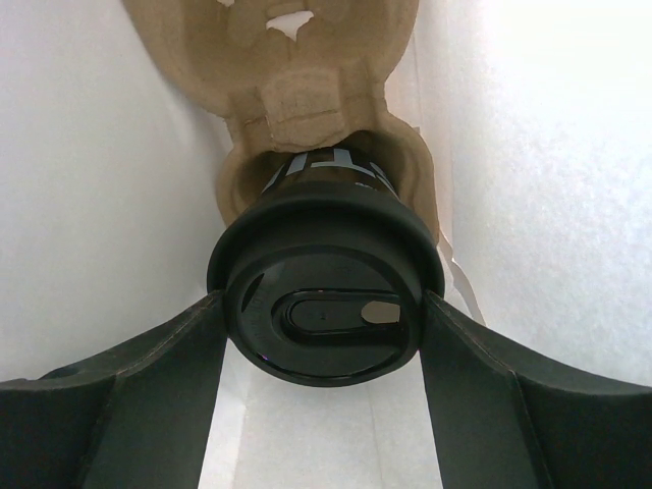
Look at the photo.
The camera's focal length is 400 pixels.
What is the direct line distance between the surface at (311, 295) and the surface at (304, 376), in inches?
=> Just about 1.6 inches.
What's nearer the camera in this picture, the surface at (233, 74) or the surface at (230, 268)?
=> The surface at (230, 268) is nearer.
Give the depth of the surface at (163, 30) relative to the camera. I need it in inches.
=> It's about 7.1 inches away.
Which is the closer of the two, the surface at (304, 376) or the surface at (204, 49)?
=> It looks like the surface at (304, 376) is nearer.
